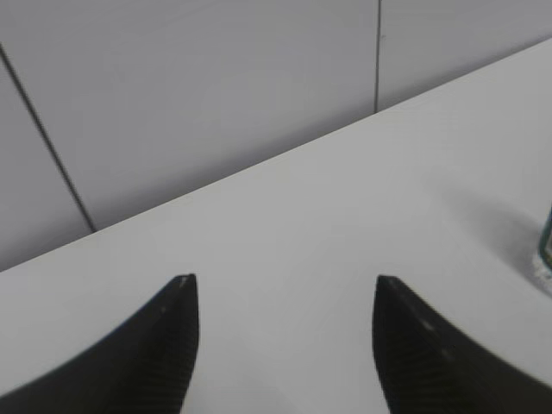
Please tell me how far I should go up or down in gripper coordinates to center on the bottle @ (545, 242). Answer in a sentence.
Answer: Move 79 millimeters down.
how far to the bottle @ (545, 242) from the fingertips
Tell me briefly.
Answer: 287 millimeters away.
